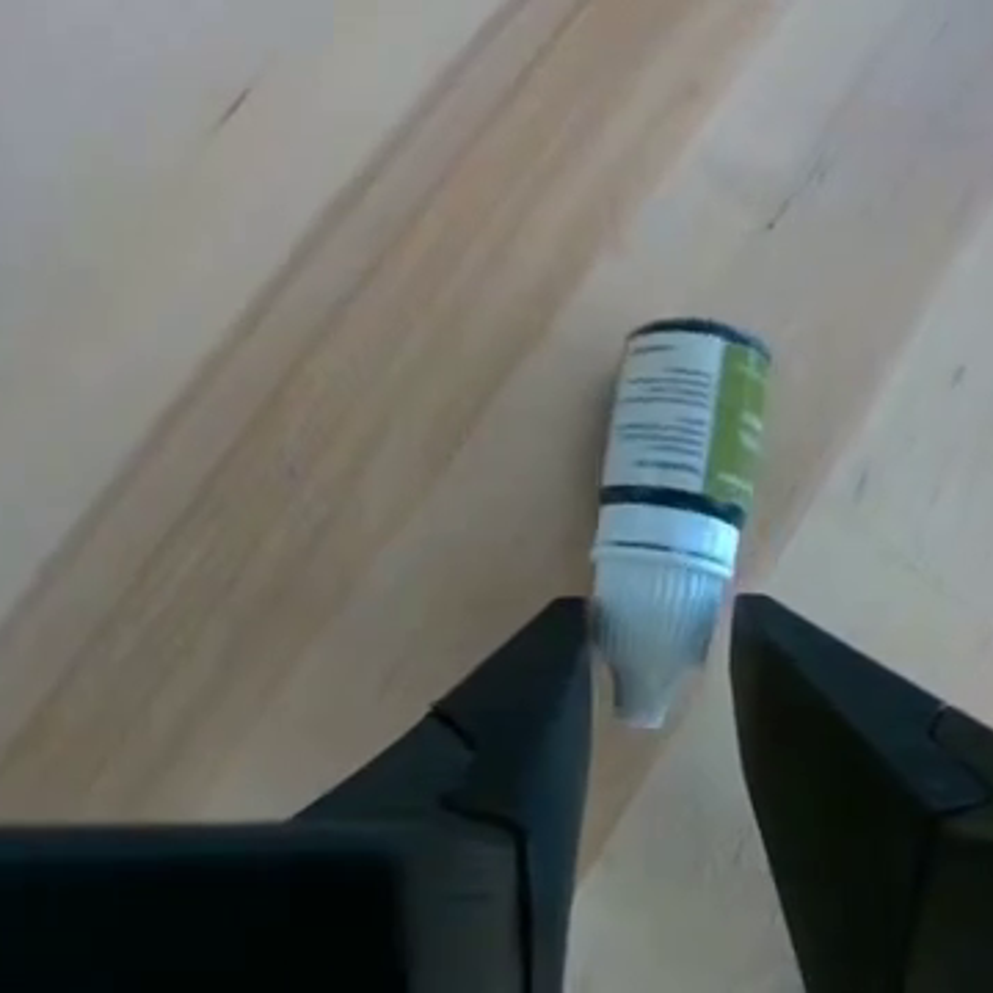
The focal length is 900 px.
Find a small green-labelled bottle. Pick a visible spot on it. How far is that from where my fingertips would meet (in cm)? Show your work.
Where the fingertips would meet: pixel (679, 648), depth: about 10.9 cm
Small green-labelled bottle: pixel (679, 456), depth: about 10.5 cm
Forward = object depth - fingertip depth = 10.5 - 10.9 = -0.4 cm
Right of the fingertips: about 0.0 cm
Down from the fingertips: about -2.3 cm
Total distance = sqrt(forward^2 + right^2 + down^2) = sqrt((-0.4)^2 + 0.0^2 + (-2.3)^2) = 2.3 cm
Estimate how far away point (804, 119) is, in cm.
13.5
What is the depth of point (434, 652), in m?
0.111
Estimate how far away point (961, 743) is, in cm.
6.9
